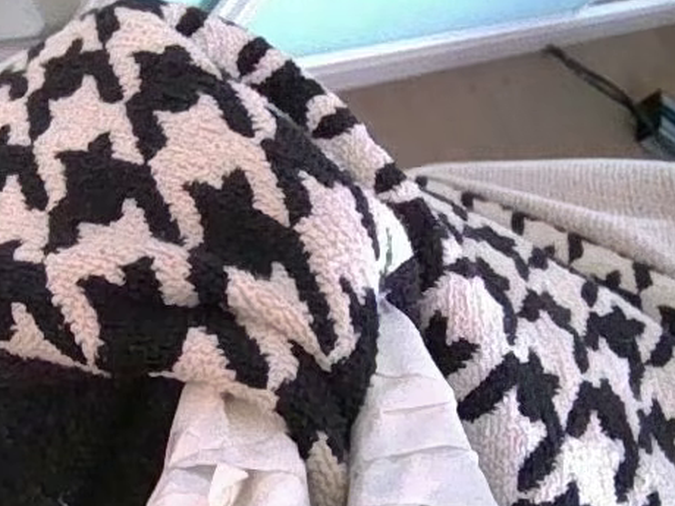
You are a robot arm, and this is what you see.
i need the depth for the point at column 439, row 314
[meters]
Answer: 0.142 meters
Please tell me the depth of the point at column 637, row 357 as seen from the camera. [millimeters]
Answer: 187 millimeters
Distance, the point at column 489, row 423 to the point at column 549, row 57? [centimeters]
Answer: 155.7 centimeters
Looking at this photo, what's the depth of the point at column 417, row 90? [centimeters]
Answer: 141.7 centimeters
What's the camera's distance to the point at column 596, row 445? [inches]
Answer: 6.0 inches
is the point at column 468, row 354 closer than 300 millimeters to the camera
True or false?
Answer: true
